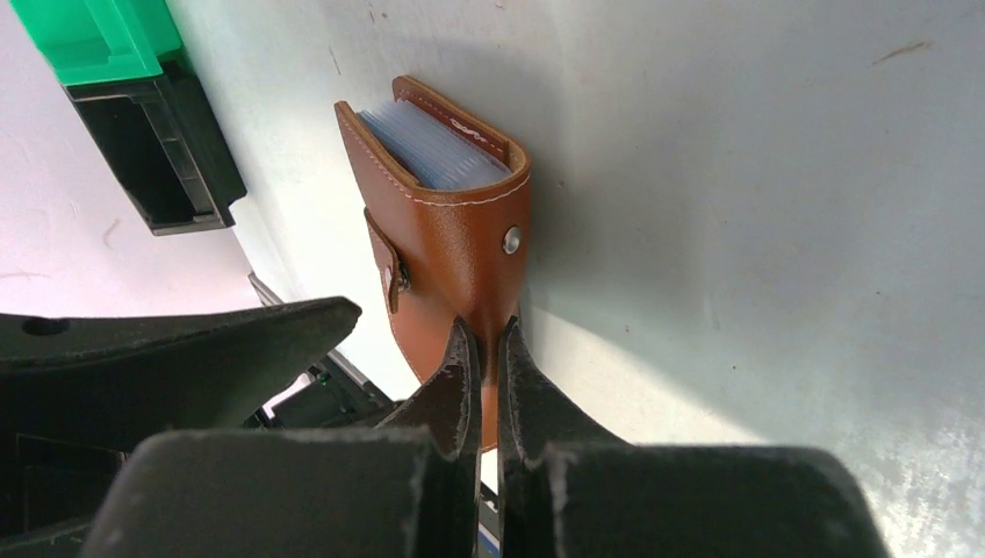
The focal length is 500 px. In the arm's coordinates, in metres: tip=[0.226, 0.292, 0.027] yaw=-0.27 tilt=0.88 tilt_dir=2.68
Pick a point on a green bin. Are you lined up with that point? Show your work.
Green bin: pixel (103, 26)
Spot straight below the gripper: (537, 306)
Error right in the picture ≈ -0.350 m
Error up in the picture ≈ 0.016 m
Picture right, in the arm's axes = (cos(yaw), sin(yaw)) = (cos(-0.27), sin(-0.27)) = (0.964, -0.267)
Picture up, in the arm's axes = (-sin(yaw), cos(yaw)) = (0.267, 0.964)
Move = error right * picture right + error up * picture up = -0.350 * (0.964, -0.267) + 0.016 * (0.267, 0.964) = (-0.333, 0.109) m
Target = tip + move = (0.226, 0.292) + (-0.333, 0.109) = (-0.107, 0.401) m
Distance to move = sqrt((-0.333)^2 + 0.109^2) = 0.350 m
Lined up (within 0.02 m)? 0.350 >= 0.02, so no
